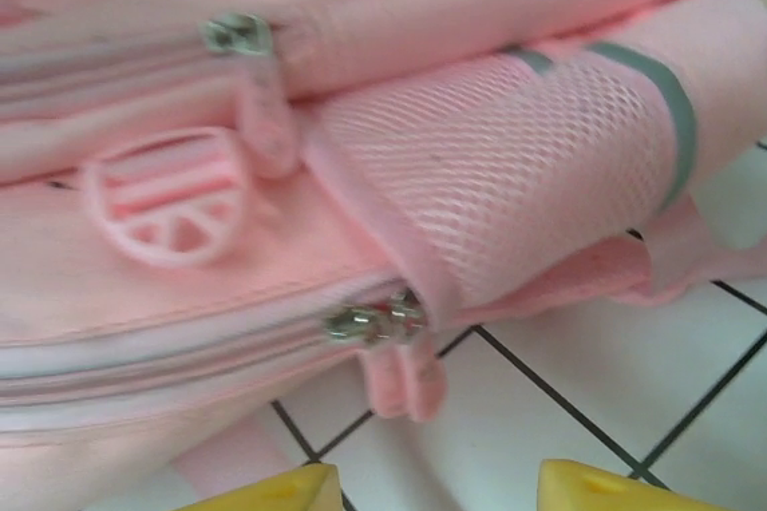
Could a small leftward step, from the camera's view, help line the gripper up with the pink strap near 242,456?
Answer:
yes
If this photo were flipped left to right, which half would the pink strap near 242,456 appear in, right or left?
Answer:
right
A list sorted from nearest to farthest from the camera puts the pink strap near 242,456 before the zipper slider near 403,369. Is that order wrong or correct?
Answer:
wrong
